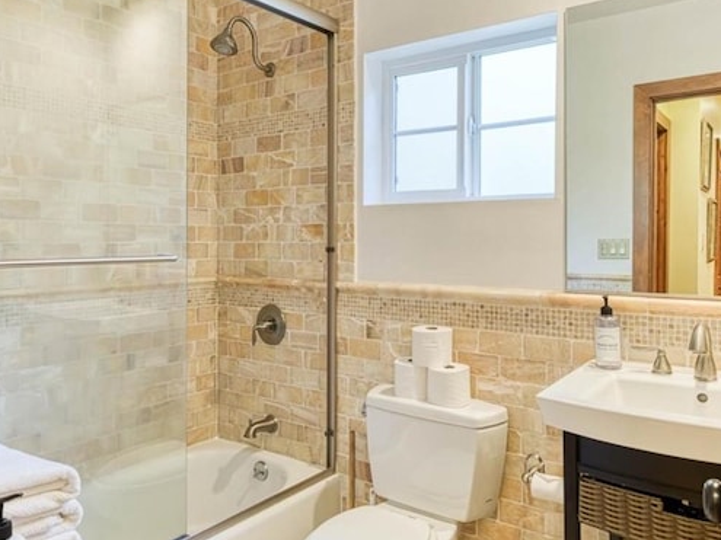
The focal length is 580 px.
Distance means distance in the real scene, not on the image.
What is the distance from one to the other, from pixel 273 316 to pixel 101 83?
1.11 meters

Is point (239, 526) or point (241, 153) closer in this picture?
point (239, 526)

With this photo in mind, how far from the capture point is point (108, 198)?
82.6 inches

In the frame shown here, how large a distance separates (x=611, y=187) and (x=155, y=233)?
1.58m

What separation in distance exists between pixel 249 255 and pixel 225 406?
71 cm

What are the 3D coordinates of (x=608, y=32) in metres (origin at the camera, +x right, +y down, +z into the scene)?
(0.72, -0.70, 1.73)

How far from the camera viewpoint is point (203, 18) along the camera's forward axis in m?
2.50

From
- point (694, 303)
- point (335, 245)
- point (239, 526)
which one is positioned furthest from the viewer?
point (335, 245)

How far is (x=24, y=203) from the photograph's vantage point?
189 centimetres

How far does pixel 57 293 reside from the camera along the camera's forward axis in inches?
78.3

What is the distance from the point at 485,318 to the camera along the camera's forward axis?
1.94 meters

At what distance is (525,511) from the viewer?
1.88 meters

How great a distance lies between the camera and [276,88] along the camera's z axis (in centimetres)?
246

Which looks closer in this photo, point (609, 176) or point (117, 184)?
point (609, 176)

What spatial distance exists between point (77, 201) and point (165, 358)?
0.69 meters

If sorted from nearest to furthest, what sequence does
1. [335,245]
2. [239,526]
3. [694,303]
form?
[694,303], [239,526], [335,245]

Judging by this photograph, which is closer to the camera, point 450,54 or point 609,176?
point 609,176

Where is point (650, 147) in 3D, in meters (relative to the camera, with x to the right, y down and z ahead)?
(0.82, -0.35, 1.68)

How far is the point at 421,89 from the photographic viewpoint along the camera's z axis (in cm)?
224

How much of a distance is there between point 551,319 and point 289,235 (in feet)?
3.63

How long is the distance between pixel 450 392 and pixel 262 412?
1.02 m

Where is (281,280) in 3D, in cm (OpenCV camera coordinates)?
(-33, 4, 244)

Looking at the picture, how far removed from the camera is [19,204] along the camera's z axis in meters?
1.88
